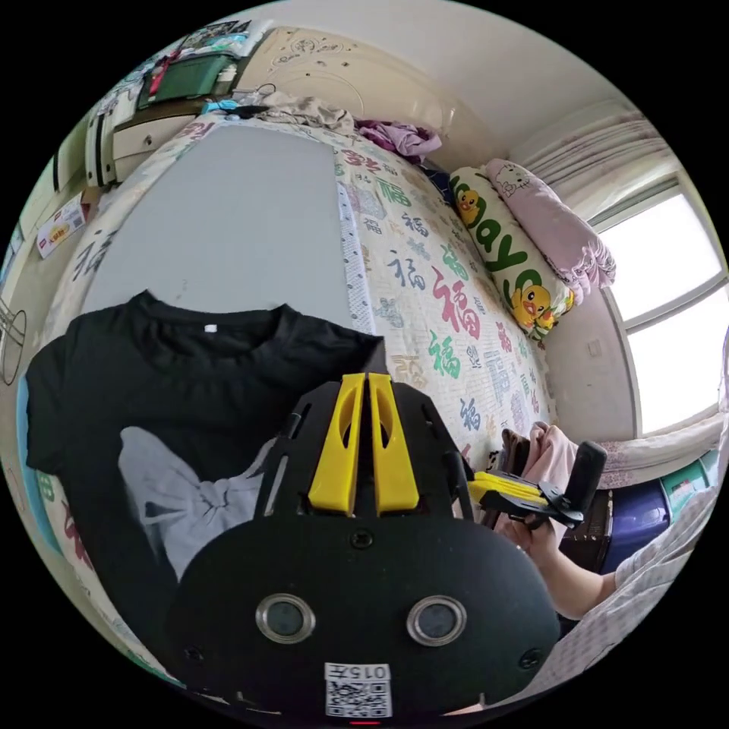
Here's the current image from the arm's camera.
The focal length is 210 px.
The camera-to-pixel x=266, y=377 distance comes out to two hundred fifty-one millimetres.
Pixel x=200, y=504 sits one hundred seventy-five millimetres from the camera.
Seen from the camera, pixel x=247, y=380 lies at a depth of two hundred thirty-nine millimetres.
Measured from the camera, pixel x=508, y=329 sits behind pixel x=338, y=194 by three hundred thirty-seven millimetres.
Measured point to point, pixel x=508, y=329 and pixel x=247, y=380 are nine hundred fifty-six millimetres apart.
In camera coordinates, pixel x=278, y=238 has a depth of three hundred twenty millimetres.
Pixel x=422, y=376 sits four hundred thirteen millimetres from the camera.
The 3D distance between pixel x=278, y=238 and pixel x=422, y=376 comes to three hundred seventy-seven millimetres.
